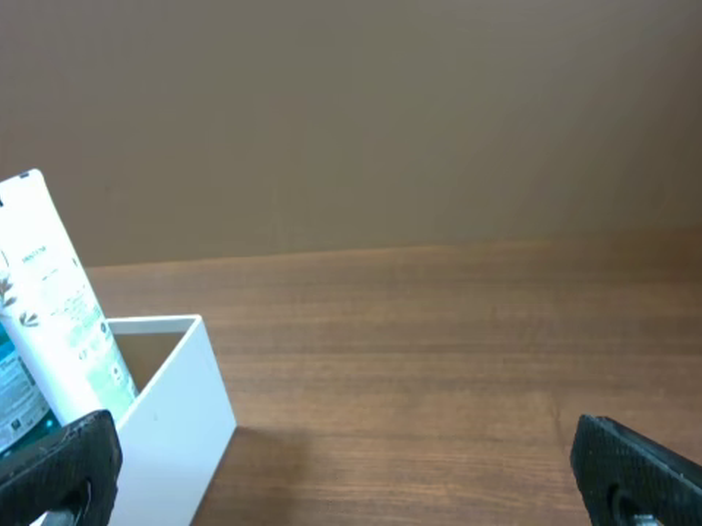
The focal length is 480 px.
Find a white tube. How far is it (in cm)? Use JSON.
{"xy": [3, 227], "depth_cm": 25.2}
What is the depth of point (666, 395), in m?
0.340
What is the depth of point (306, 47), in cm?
52.8
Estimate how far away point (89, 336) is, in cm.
29.1
